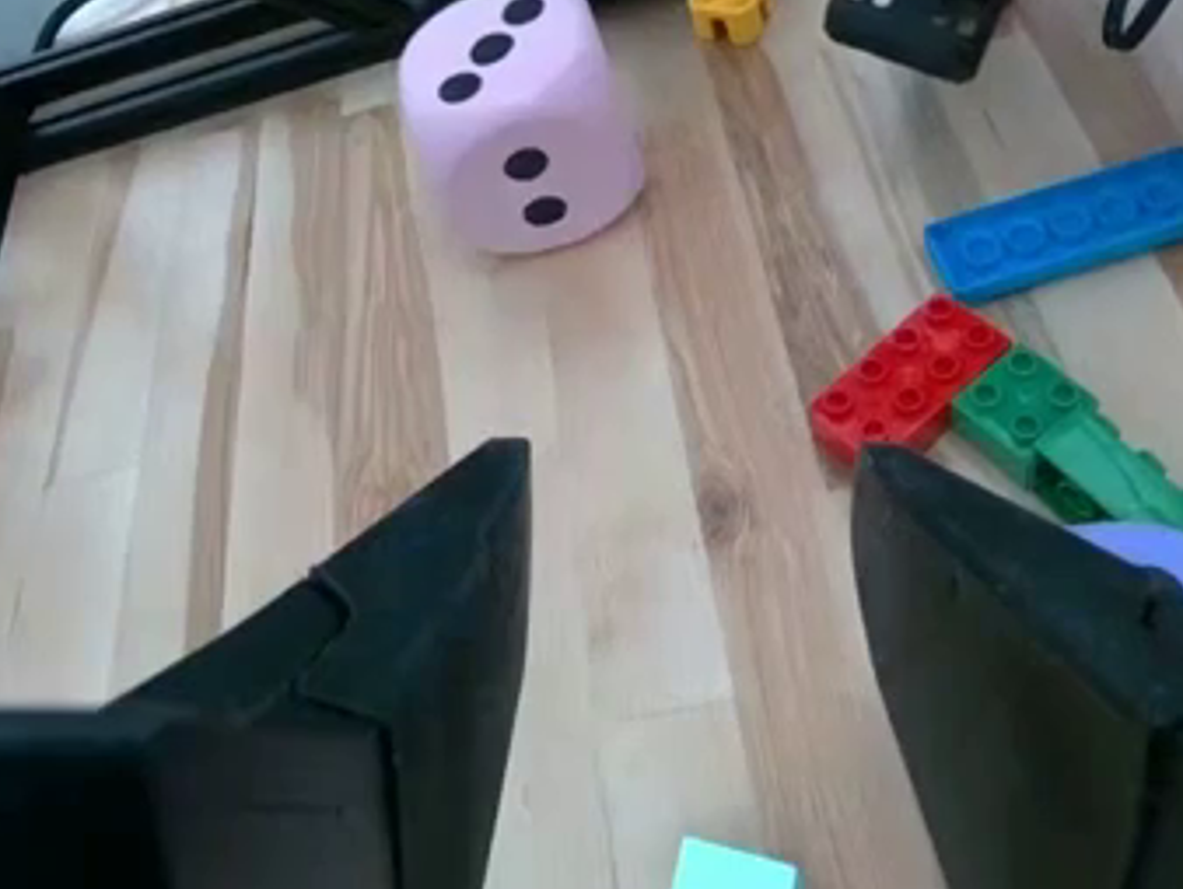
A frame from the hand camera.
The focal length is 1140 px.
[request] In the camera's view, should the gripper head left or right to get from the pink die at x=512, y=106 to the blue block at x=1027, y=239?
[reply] Right
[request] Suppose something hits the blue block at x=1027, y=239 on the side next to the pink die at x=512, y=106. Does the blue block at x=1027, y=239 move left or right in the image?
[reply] Right
